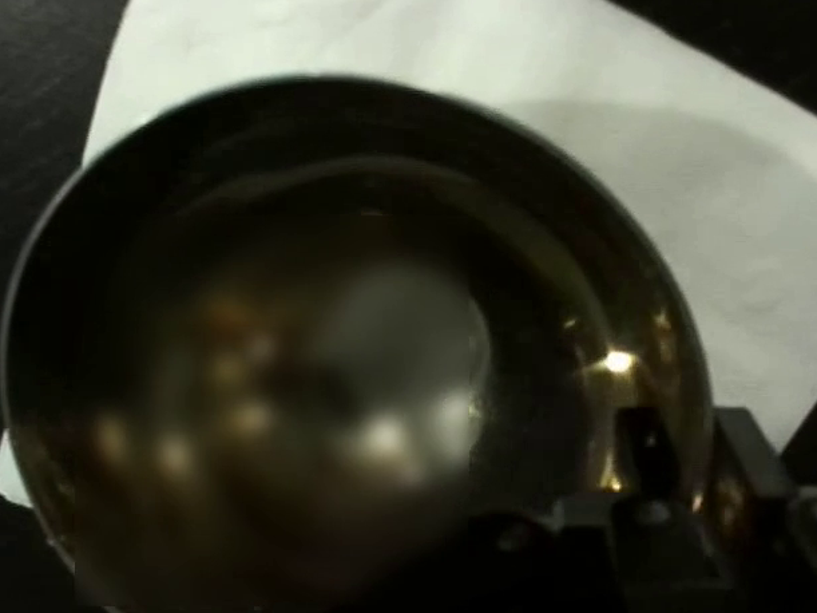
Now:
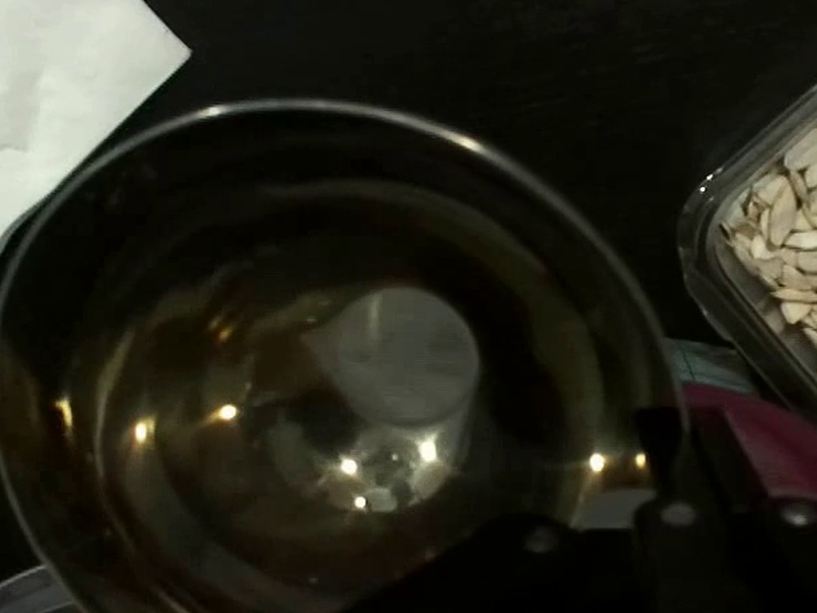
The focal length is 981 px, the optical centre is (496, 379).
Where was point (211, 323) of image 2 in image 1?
moved
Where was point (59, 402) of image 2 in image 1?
moved
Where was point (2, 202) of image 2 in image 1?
hidden
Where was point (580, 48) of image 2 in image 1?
out of view
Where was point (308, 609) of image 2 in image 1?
moved
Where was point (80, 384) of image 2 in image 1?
moved
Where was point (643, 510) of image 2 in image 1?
on the gripper
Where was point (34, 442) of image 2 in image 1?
moved
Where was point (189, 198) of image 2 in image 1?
moved
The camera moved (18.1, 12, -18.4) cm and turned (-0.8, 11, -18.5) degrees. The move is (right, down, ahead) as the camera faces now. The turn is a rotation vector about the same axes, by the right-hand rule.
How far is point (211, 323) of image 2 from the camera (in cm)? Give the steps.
In image 1: it moved, so can't triangulate
Depth ≈ 19.9 cm
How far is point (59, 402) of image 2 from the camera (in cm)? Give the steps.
In image 1: it moved, so can't triangulate
Depth ≈ 18.6 cm
